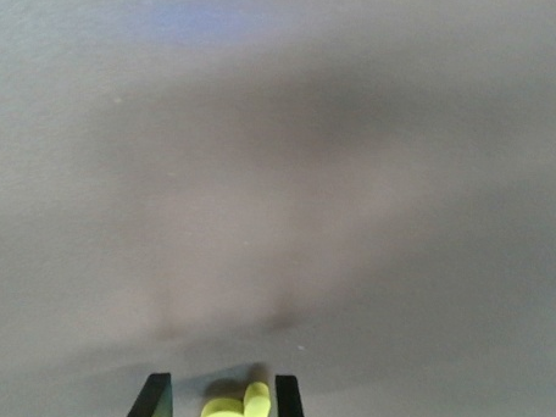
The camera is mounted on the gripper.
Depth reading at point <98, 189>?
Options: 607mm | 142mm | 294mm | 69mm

142mm

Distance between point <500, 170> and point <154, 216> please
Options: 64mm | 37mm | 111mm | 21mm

111mm

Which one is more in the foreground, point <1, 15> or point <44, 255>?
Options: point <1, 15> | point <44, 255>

point <1, 15>

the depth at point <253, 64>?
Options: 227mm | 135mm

135mm

